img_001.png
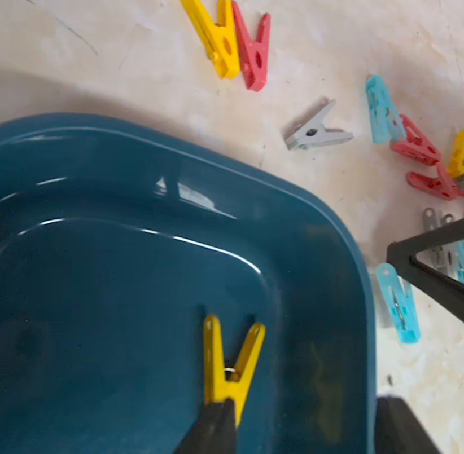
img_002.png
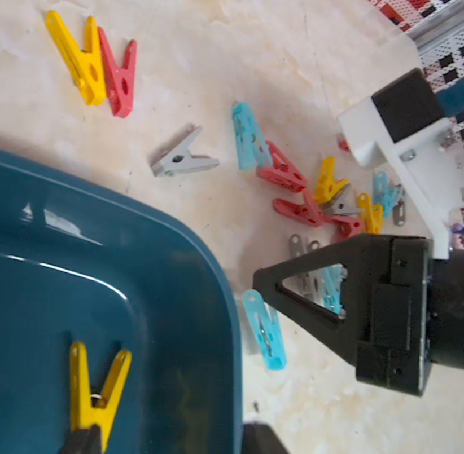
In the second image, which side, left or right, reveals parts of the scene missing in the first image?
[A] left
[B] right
B

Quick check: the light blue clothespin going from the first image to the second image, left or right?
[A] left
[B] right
A

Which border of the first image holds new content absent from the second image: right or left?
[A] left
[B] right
A

